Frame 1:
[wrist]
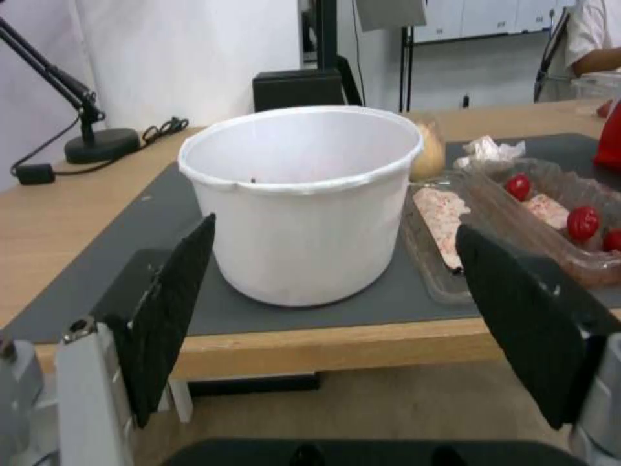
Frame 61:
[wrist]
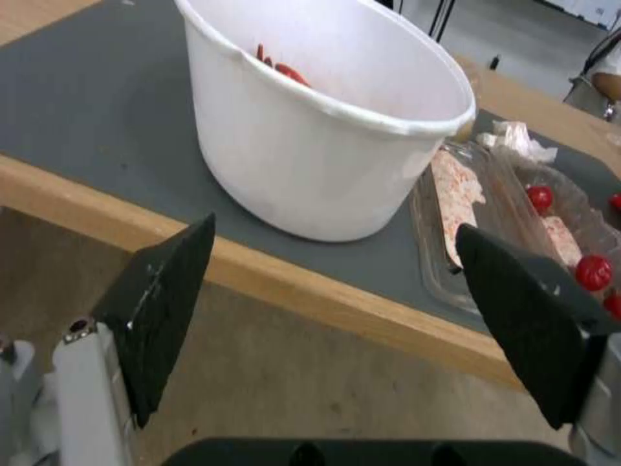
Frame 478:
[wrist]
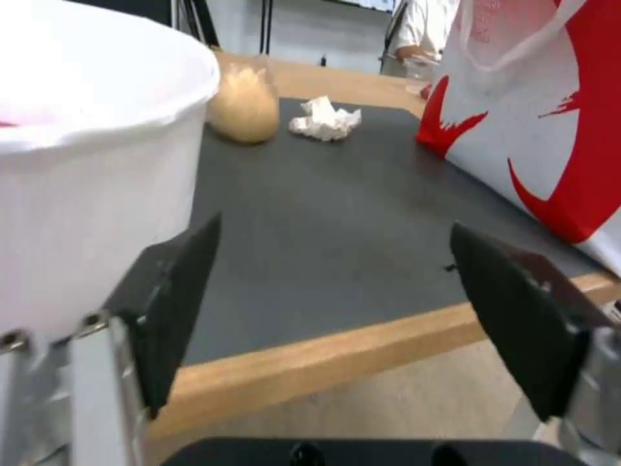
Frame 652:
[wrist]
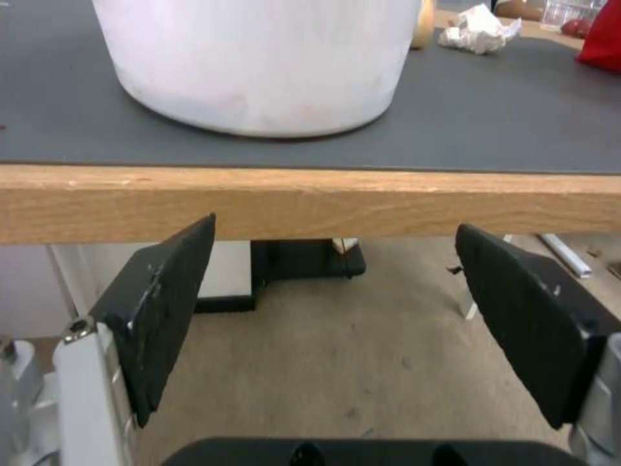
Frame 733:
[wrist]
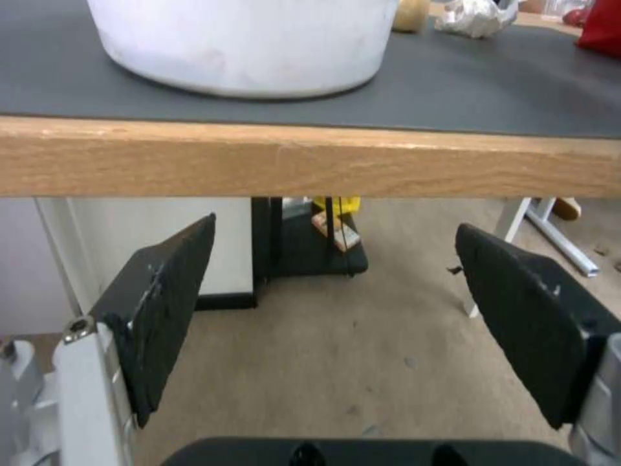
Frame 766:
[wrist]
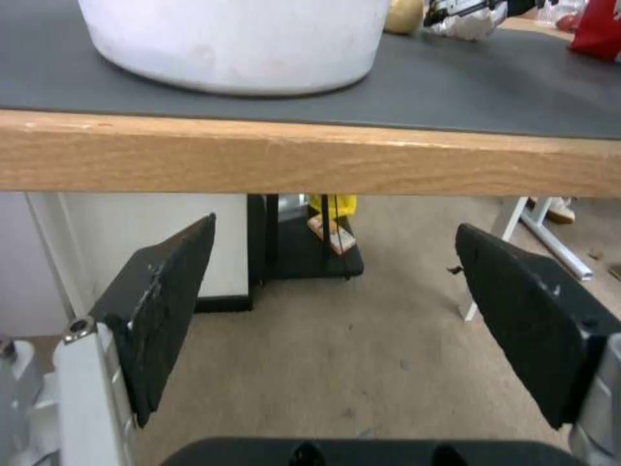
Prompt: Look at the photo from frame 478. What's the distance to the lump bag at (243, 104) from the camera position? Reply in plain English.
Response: The lump bag at (243, 104) is at a depth of 0.34m.

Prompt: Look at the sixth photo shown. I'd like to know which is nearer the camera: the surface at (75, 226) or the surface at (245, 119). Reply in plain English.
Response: Between the surface at (75, 226) and the surface at (245, 119), the one that comes first in depth is the surface at (245, 119).

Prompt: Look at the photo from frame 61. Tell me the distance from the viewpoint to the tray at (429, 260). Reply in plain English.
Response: Along the camera's viewing axis, the tray at (429, 260) is 0.25m out.

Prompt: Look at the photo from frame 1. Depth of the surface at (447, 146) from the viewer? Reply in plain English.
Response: The camera is separated from the surface at (447, 146) by 0.56m.

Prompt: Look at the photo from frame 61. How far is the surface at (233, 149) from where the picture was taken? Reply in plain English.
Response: The distance between the lens and the surface at (233, 149) is 0.20m.

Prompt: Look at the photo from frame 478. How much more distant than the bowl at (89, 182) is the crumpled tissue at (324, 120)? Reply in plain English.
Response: The extra depth of the crumpled tissue at (324, 120) over the bowl at (89, 182) is 0.27m.

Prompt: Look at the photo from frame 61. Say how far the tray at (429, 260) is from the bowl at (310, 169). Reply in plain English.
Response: The real-world distance between the tray at (429, 260) and the bowl at (310, 169) is approximately 0.12m.

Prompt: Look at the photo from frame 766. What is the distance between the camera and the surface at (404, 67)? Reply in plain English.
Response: The range from the camera to the surface at (404, 67) is 0.24m.

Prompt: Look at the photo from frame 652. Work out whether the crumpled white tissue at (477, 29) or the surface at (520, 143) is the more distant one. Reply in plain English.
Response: Of the crumpled white tissue at (477, 29) and the surface at (520, 143), the one farther from the camera is the crumpled white tissue at (477, 29).

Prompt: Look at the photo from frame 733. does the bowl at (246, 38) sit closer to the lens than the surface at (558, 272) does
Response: no

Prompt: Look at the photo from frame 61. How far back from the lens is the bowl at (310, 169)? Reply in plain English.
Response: By my estimate, the bowl at (310, 169) is 0.19m from the camera.

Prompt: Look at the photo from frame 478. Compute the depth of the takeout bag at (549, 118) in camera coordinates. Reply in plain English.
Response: The z-distance from the camera to the takeout bag at (549, 118) is 0.31m.

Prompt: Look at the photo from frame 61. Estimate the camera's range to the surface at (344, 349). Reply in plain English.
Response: Measured from the camera, the surface at (344, 349) is 1.08m away.

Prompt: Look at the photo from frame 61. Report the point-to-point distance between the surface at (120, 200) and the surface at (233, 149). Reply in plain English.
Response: distance from the surface at (120, 200) to the surface at (233, 149) is roughly 0.08m

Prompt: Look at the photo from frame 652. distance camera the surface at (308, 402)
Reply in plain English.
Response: The surface at (308, 402) is at a depth of 0.88m.

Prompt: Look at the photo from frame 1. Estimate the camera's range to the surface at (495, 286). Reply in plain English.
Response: Seen from the camera, the surface at (495, 286) lies at a depth of 0.10m.

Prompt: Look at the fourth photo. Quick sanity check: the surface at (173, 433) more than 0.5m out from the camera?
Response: yes

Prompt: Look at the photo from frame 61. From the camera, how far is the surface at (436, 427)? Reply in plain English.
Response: From where the picture was taken, the surface at (436, 427) is about 1.01m away.

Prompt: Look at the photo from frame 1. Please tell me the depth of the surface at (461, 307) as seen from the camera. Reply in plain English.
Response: Looking through the camera, the surface at (461, 307) is about 0.26m away.

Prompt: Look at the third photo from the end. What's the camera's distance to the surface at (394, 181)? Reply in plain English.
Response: Seen from the camera, the surface at (394, 181) lies at a depth of 0.15m.

